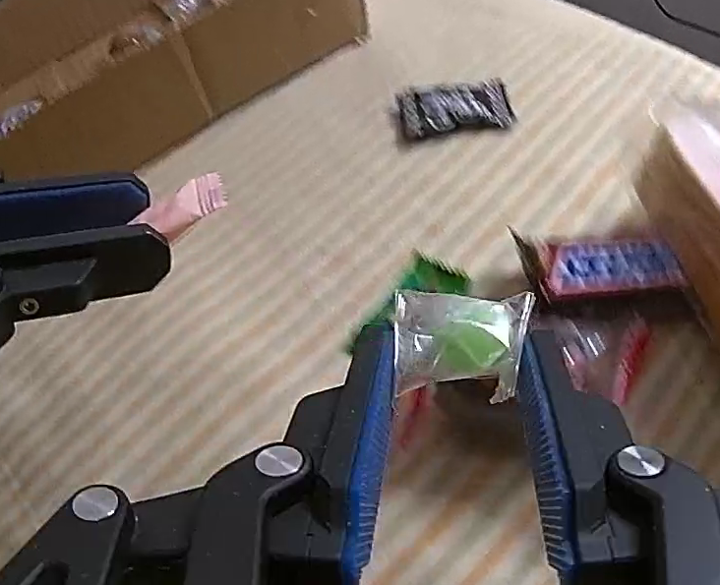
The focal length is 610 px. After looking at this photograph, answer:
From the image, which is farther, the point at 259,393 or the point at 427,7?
the point at 427,7

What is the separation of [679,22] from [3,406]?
2.115 ft

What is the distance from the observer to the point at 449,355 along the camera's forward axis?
0.388 feet

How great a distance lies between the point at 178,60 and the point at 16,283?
0.158 metres

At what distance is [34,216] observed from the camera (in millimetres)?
153

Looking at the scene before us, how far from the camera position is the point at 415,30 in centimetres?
30.4

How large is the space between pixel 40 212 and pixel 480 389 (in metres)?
0.134

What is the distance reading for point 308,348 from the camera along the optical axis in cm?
21.5

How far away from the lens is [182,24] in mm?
236

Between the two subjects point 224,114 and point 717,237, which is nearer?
point 717,237

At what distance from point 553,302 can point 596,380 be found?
0.032 m

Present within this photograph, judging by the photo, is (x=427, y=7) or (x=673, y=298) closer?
(x=673, y=298)

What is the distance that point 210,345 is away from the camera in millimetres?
221

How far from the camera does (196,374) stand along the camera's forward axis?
8.49 inches

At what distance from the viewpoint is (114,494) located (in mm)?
75

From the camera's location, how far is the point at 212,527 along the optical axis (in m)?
0.069

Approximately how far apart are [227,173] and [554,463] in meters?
0.224

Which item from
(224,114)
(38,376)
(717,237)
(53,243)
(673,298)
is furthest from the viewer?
(224,114)

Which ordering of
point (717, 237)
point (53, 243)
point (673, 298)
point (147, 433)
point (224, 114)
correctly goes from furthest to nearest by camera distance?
point (224, 114)
point (147, 433)
point (673, 298)
point (717, 237)
point (53, 243)

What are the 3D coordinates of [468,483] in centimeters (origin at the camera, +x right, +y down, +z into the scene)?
(3.2, 6.0, 18.0)

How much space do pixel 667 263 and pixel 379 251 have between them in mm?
106

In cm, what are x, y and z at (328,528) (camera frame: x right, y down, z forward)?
(-0.5, 3.1, 7.5)

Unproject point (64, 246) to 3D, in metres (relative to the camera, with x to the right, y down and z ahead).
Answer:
(-0.072, -0.009, 0.134)
